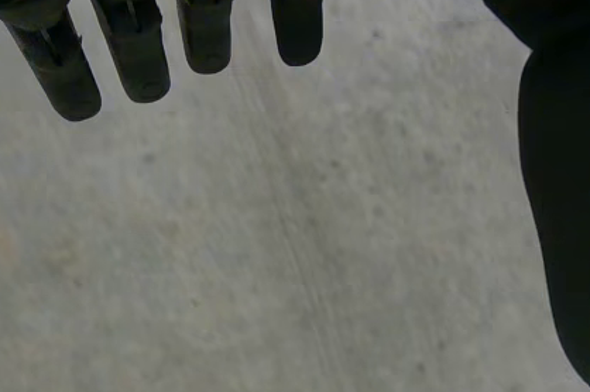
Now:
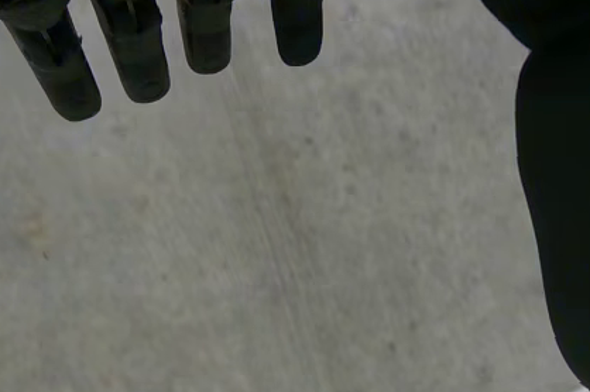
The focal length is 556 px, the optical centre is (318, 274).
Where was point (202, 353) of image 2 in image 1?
[233, 378]
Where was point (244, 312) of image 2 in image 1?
[274, 336]
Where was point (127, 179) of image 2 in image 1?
[157, 206]
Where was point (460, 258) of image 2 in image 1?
[488, 278]
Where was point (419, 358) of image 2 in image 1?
[449, 380]
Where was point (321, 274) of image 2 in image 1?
[349, 296]
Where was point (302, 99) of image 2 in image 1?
[328, 122]
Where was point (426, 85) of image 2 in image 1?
[450, 105]
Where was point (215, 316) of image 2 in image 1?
[245, 341]
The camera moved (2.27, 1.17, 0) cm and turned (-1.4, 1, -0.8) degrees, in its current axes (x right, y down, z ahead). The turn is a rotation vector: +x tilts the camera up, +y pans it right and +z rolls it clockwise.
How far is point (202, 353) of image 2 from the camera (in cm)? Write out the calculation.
Same point in image 1: (233, 378)
Lens distortion: small
Without the rotation = (233, 378) rotated by (1.4, -1, 0.8) degrees = (222, 363)
Disparity in x = 222 - 202 = 20 px
Pixels from centre = 222 - 318 = -96 px
Depth = (focal length × move right - pixels from centre × move ahead) / disparity = (556 × 2.27 - (-96) × 0) / 20 = (1262.12 - 0) / 20 = 1262.12 / 20 = 63.1 cm
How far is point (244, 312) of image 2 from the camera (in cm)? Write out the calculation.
Same point in image 1: (274, 336)
Lens distortion: small
Without the rotation = (274, 336) rotated by (1.4, -1, 0.8) degrees = (264, 322)
Disparity in x = 264 - 244 = 20 px
Pixels from centre = 264 - 318 = -54 px
Depth = (focal length × move right - pixels from centre × move ahead) / disparity = (556 × 2.27 - (-54) × 0) / 20 = (1262.12 - 0) / 20 = 1262.12 / 20 = 63.1 cm
